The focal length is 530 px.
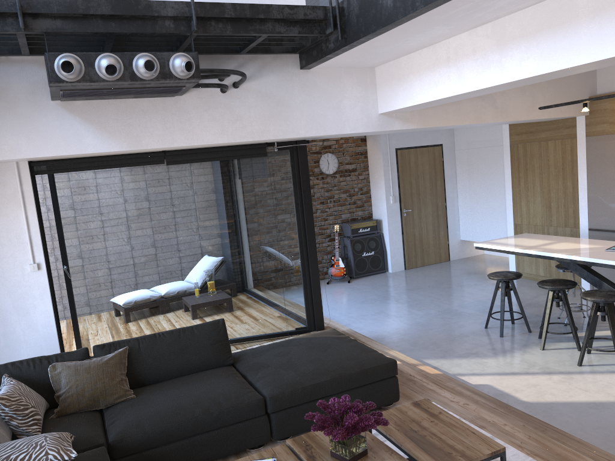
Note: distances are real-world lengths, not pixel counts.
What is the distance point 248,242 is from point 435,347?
7.27 feet

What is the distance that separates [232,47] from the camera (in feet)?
15.0

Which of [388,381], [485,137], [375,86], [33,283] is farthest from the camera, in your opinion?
[485,137]

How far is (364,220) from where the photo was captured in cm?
928

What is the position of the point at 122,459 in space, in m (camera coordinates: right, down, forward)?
(-1.07, 1.28, 3.07)

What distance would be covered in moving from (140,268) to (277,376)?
96.1 inches

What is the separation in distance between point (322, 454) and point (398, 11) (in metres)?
2.73

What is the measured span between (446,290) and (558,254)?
2.68m

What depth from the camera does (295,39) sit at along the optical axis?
14.7 ft

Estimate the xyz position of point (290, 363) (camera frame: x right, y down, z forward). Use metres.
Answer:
(-0.12, 0.91, 3.88)

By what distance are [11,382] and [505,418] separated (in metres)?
3.16

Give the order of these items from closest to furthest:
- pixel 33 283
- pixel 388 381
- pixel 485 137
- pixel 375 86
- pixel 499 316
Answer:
pixel 388 381 → pixel 33 283 → pixel 375 86 → pixel 499 316 → pixel 485 137

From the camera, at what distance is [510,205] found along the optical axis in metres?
7.89

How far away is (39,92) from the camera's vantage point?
4037mm

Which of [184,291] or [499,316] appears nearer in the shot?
[184,291]

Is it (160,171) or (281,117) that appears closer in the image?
(281,117)

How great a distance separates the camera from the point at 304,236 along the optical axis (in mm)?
5637

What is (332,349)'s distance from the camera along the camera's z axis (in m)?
4.05

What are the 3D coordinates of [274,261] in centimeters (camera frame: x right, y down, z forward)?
(-35, 24, 566)

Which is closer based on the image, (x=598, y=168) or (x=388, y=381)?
(x=388, y=381)

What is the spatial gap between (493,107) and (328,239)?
4.01m

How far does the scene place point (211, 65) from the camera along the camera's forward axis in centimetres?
456

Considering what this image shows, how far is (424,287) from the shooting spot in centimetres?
803
